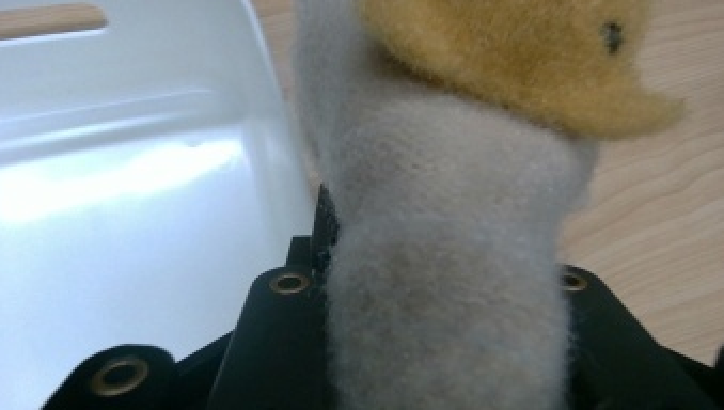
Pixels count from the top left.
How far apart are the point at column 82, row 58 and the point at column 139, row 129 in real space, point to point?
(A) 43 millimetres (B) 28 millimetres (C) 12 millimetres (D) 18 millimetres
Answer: (A) 43 millimetres
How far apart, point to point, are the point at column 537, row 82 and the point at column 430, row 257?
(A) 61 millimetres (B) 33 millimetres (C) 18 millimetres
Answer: (B) 33 millimetres
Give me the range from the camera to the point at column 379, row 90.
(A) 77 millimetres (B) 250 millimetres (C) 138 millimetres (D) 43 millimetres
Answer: (A) 77 millimetres
